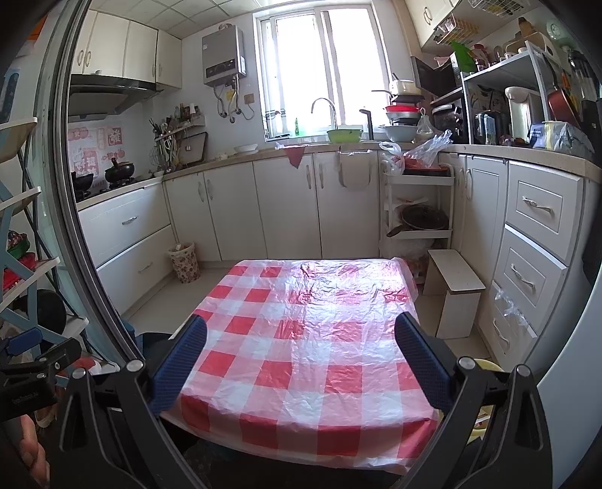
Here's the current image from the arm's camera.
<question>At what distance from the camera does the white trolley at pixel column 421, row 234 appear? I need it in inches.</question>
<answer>That's 41.8 in.</answer>
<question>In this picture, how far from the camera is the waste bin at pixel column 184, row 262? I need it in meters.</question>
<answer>1.493 m.</answer>
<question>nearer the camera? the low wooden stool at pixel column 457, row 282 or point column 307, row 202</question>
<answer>That's the low wooden stool at pixel column 457, row 282.</answer>
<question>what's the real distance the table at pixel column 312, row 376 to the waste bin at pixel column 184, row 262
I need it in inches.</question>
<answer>They're about 56.8 in apart.</answer>
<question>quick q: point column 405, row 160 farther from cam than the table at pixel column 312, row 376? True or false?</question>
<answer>True</answer>
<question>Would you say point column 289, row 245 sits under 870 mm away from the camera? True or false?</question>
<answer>False</answer>
